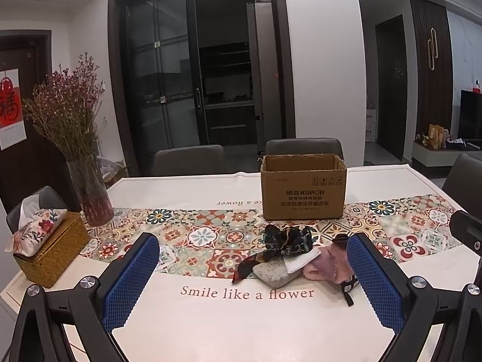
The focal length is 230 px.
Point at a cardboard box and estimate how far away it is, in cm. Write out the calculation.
Pixel: (301, 187)
Opposite edges: (261, 188), (345, 186)
Span in the image = sqrt((345 - 261)^2 + (188 - 186)^2) = 84 px
Actual span: about 22.9 cm
Distance from the camera = focal length * actual span / span in the image = 230 * 22.9 / 84 = 62.7 cm
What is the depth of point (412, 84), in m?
2.259
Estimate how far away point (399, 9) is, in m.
2.024
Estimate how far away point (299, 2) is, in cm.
134.9
